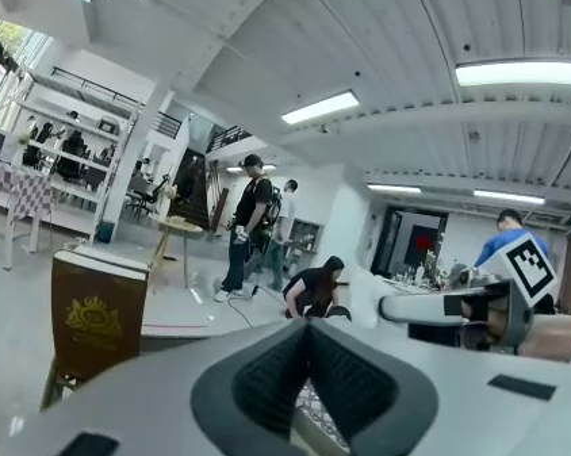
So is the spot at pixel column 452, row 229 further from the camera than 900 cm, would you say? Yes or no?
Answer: no
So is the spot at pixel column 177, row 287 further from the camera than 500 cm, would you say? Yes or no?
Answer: no
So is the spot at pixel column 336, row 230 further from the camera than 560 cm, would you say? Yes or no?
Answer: no
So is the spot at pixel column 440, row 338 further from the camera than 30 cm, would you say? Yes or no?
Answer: no
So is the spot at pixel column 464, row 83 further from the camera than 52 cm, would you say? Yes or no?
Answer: yes
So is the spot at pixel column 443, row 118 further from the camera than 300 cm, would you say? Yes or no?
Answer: no
